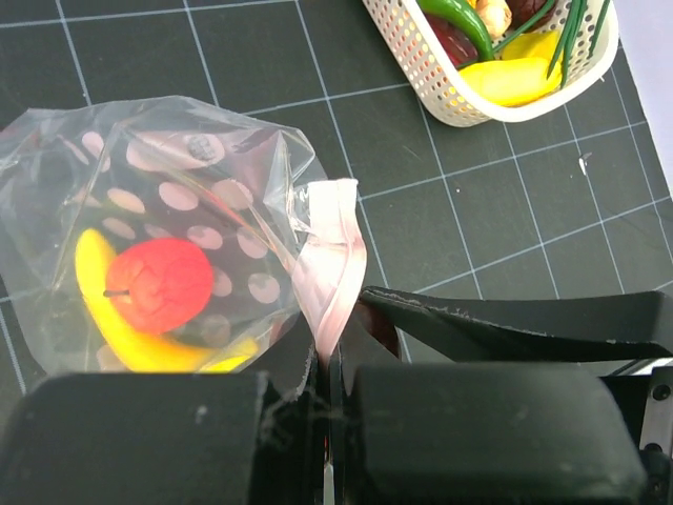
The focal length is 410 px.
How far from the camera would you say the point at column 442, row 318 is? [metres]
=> 0.174 metres
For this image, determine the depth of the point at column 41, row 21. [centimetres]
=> 34.1 centimetres
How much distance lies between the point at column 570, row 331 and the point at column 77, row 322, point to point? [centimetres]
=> 33.3 centimetres
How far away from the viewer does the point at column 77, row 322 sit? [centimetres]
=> 31.7 centimetres
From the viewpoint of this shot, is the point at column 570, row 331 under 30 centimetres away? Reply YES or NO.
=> YES
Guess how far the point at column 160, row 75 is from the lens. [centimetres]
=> 36.7 centimetres
